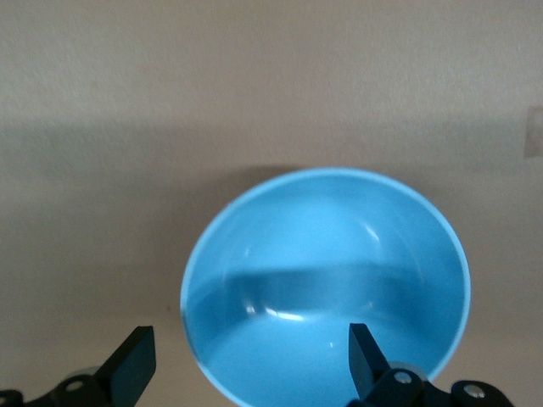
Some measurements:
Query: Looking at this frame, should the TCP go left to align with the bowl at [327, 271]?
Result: nope
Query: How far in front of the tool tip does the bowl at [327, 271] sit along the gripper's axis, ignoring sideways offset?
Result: 1.5 inches or so.
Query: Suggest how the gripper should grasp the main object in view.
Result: Pinch it gently by the rim.
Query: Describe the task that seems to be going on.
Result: The gripper seems to be approaching a blue bowl, perhaps to pick it up.
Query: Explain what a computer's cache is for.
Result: A cache keeps frequently used data in fast storage so that it can be retrieved more quickly.
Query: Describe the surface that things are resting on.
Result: It is a plain, smooth, beige-brown surface with a soft shadow across it.
